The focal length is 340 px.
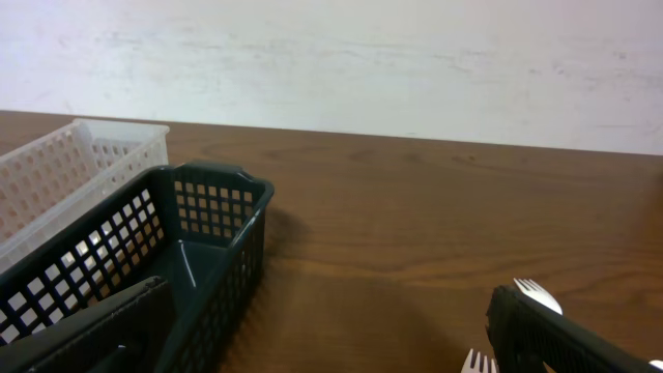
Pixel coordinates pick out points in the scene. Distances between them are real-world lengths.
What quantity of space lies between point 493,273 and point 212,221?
0.29 meters

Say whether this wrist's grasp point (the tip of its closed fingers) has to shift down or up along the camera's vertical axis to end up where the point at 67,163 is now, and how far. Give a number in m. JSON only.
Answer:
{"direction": "up", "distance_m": 0.060}

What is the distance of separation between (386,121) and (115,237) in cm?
44.8

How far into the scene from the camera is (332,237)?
0.38 meters

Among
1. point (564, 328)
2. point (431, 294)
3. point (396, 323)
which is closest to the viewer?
point (564, 328)

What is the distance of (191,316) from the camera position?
0.19m

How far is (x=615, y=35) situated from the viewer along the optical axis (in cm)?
49.2

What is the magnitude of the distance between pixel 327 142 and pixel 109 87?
409 mm

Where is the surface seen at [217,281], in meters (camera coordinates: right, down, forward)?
(-0.070, 0.061, 0.211)

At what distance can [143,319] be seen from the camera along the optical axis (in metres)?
0.08

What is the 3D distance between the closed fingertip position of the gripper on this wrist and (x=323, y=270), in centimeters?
24.3

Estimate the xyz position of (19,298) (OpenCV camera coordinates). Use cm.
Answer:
(-19.9, 7.4, 21.5)

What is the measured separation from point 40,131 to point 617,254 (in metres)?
0.88

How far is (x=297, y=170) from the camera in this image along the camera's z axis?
500mm

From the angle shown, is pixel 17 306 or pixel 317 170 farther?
pixel 317 170

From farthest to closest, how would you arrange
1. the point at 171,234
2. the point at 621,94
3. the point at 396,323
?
1. the point at 621,94
2. the point at 171,234
3. the point at 396,323

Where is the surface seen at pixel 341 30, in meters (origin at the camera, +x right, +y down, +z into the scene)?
(0.020, -0.238, 0.517)

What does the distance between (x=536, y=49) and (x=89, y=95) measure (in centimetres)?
76.9

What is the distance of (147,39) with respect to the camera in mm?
549

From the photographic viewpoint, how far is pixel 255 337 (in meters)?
0.27

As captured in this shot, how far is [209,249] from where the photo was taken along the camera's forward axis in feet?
1.14

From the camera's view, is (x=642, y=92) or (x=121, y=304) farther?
(x=642, y=92)

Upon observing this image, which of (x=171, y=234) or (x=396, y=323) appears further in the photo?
(x=171, y=234)

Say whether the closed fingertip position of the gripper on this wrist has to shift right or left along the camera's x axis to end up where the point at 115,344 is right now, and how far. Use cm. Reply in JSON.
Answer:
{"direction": "left", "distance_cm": 4.6}

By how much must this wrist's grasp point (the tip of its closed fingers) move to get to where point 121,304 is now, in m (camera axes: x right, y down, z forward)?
(-0.045, -0.008, -0.021)

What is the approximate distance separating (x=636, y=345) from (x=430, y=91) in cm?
41.4

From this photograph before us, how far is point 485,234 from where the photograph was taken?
388 millimetres
